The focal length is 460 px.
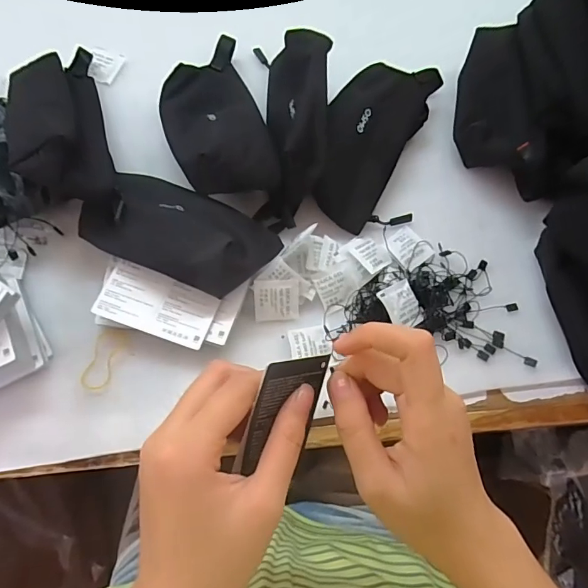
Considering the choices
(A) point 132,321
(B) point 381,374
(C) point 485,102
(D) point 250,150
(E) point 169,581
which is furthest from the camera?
(C) point 485,102

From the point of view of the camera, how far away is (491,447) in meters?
0.716

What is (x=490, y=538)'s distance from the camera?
231 millimetres

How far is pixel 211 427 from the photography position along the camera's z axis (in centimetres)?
20.6

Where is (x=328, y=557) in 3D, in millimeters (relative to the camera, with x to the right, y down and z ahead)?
(28, 213, 370)

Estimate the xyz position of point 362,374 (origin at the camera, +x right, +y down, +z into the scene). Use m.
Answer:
(0.036, 0.042, 0.237)

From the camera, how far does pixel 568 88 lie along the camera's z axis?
414 mm

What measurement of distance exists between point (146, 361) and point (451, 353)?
27.6cm

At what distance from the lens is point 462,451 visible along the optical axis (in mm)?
219

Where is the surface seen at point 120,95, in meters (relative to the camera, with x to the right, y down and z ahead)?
(-0.194, -0.223, 0.514)

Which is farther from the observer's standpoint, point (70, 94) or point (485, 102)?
point (485, 102)

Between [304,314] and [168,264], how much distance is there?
0.430 ft

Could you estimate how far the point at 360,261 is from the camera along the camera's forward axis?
435 mm

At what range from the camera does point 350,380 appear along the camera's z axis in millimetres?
237

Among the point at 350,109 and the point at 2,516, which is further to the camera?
the point at 2,516

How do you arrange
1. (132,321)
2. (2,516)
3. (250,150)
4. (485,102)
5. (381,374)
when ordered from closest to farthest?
(381,374), (132,321), (250,150), (485,102), (2,516)

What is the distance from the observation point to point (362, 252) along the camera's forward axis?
44.1cm

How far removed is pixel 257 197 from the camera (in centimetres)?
47.1

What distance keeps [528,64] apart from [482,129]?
74 millimetres

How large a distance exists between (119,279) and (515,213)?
39.1cm

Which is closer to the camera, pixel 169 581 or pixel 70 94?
pixel 169 581

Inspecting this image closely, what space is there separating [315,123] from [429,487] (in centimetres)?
32.1

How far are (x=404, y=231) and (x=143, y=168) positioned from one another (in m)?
0.281
